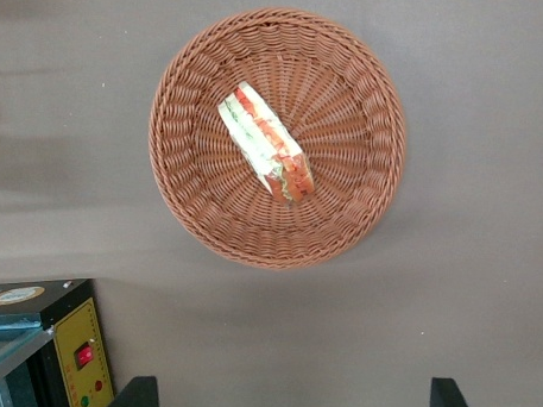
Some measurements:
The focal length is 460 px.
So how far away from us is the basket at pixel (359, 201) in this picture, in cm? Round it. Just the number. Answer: 57
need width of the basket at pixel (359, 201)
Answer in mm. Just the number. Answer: 294
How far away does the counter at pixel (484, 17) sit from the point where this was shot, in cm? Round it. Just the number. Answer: 54
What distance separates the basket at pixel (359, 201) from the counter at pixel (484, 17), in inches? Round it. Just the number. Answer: 10
